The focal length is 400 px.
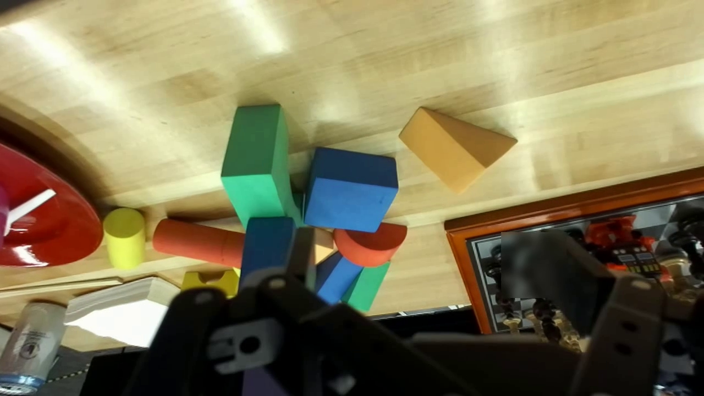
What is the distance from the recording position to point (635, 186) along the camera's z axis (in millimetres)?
409

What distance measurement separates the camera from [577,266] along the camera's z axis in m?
0.13

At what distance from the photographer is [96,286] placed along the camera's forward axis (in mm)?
572

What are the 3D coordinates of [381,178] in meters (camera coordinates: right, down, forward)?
(0.026, -0.017, 0.358)

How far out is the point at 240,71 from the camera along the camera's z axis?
0.981 feet

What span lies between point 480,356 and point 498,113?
0.932ft

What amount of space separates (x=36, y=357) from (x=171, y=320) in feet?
2.18

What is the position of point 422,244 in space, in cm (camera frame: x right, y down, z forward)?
(8.7, 5.8, 50.4)

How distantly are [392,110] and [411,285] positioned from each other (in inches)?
13.40

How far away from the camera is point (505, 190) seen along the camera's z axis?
42.1 cm

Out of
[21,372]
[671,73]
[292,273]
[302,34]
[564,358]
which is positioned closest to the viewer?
[564,358]

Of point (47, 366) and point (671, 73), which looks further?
point (47, 366)

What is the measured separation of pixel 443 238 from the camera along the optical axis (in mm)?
495

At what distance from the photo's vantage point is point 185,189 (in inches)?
16.03

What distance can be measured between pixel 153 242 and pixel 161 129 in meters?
0.14

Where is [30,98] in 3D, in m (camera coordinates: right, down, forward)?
(-0.250, -0.078, 0.314)

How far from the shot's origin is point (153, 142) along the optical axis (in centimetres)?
35.5

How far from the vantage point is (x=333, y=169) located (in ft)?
1.16

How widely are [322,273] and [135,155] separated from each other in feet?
0.82

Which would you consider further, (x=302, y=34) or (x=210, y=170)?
(x=210, y=170)

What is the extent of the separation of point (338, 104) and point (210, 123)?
0.357 feet

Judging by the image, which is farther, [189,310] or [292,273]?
[292,273]

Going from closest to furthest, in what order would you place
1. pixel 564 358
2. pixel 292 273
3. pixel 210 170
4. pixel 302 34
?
pixel 564 358, pixel 292 273, pixel 302 34, pixel 210 170
